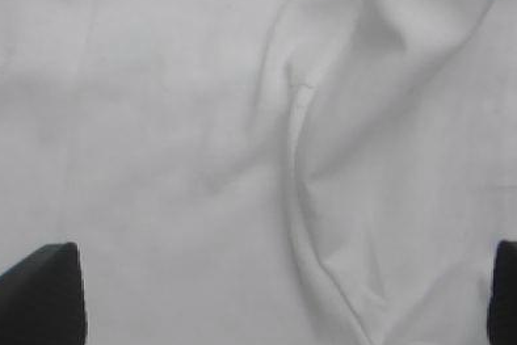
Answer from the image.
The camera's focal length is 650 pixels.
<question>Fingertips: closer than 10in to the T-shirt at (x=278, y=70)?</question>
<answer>Yes.</answer>
